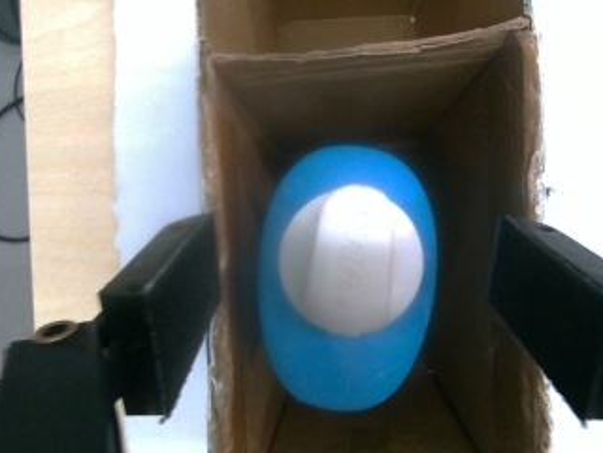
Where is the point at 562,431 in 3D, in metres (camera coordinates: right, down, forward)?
(0.174, 0.136, 0.265)

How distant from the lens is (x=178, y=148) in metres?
0.288

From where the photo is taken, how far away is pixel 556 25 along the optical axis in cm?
27.1

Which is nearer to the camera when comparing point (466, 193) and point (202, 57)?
point (202, 57)

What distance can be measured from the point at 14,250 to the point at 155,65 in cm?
81.2

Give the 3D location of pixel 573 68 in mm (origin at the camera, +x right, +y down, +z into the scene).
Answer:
(185, -107, 269)

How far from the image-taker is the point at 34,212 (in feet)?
1.005

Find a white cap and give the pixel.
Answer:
(347,274)

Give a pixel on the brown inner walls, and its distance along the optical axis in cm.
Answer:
(470, 142), 15.6 cm

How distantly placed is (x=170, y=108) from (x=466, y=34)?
22.5 centimetres

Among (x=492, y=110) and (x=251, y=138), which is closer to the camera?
(x=492, y=110)

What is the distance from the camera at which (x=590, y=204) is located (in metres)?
0.266

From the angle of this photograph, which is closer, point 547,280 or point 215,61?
point 547,280

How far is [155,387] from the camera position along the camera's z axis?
69 millimetres

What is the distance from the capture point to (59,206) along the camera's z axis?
0.999ft

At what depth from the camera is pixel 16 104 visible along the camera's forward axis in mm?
898

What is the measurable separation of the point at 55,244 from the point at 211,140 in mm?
245

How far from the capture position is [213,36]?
0.127 m

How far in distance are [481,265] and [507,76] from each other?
6.6 cm
